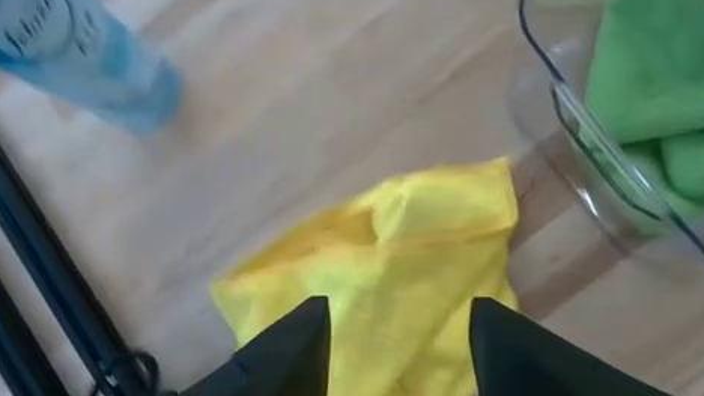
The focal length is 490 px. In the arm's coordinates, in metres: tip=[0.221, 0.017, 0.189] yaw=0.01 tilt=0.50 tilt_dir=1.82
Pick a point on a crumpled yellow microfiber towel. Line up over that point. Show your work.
Crumpled yellow microfiber towel: at (373, 285)
Going straight down, the gripper lands at: (419, 311)
Error right in the picture ≈ -0.023 m
Error up in the picture ≈ 0.014 m
Picture right, in the arm's axes = (cos(yaw), sin(yaw)) = (cos(0.01), sin(0.01)) = (1.000, 0.010)
Picture up, in the arm's axes = (-sin(yaw), cos(yaw)) = (-0.010, 1.000)
Move = error right · picture right + error up · picture up = -0.023 · (1.000, 0.010) + 0.014 · (-0.010, 1.000) = (-0.023, 0.014) m
New position = tip + move = (0.221, 0.017) + (-0.023, 0.014) = (0.198, 0.031) m
Length of the move = √((-0.023)² + 0.014²) = 0.027 m
Lined up to begin with (within 0.02 m)? 0.027 ≥ 0.02, so no
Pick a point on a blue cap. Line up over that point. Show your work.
Blue cap: at (59, 30)
Going straight down, the gripper lands at: (419, 311)
Error right in the picture ≈ -0.175 m
Error up in the picture ≈ 0.139 m
Picture right, in the arm's axes = (cos(yaw), sin(yaw)) = (cos(0.01), sin(0.01)) = (1.000, 0.010)
Picture up, in the arm's axes = (-sin(yaw), cos(yaw)) = (-0.010, 1.000)
Move = error right · picture right + error up · picture up = -0.175 · (1.000, 0.010) + 0.139 · (-0.010, 1.000) = (-0.176, 0.137) m
New position = tip + move = (0.221, 0.017) + (-0.176, 0.137) = (0.045, 0.154) m
Length of the move = √((-0.176)² + 0.137²) = 0.223 m
Lined up to begin with (within 0.02 m)? 0.223 ≥ 0.02, so no
